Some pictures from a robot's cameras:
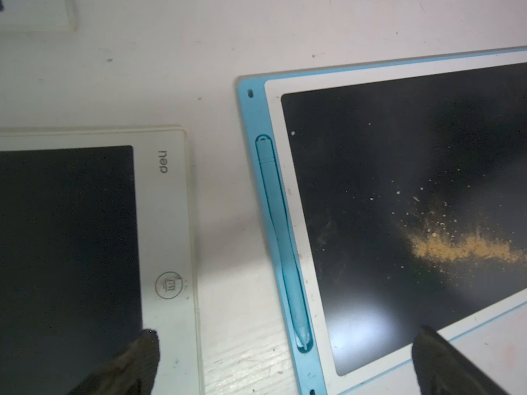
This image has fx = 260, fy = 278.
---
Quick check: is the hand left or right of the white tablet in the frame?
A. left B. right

A. left

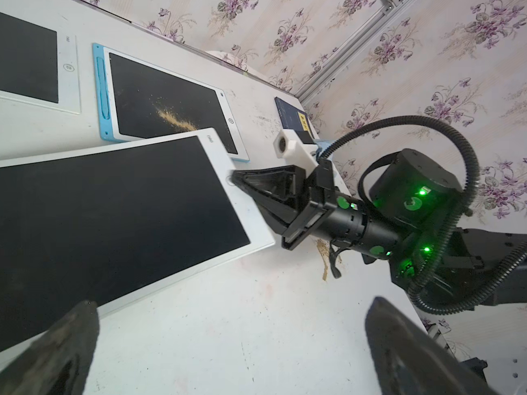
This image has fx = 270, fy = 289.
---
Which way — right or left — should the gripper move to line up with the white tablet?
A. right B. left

B. left

